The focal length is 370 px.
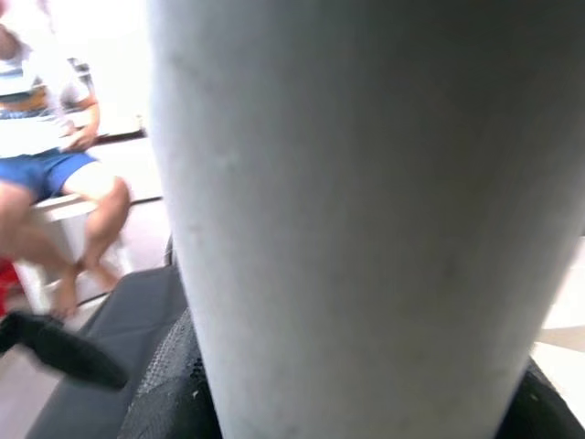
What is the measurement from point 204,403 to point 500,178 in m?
0.06

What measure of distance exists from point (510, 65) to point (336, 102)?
19 millimetres

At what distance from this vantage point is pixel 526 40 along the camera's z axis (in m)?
0.04

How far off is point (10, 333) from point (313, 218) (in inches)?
9.42

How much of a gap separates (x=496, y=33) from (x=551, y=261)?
3.2 centimetres

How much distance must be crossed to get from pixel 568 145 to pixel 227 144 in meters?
0.04

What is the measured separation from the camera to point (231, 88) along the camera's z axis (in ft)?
0.14

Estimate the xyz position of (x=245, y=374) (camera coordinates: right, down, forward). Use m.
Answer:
(-0.008, 0.026, 0.060)

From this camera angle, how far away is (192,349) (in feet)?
0.23

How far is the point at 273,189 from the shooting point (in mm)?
46

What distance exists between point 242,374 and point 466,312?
1.41 inches

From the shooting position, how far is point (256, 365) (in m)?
0.06

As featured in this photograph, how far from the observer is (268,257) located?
0.162 feet

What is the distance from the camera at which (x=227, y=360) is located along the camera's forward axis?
0.201 ft

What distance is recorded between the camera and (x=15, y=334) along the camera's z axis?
0.21 m

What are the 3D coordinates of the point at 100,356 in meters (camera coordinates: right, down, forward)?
(-0.115, 0.084, 0.219)

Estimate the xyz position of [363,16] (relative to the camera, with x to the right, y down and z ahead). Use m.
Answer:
(0.007, -0.020, 0.038)

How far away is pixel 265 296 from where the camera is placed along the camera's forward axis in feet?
0.17
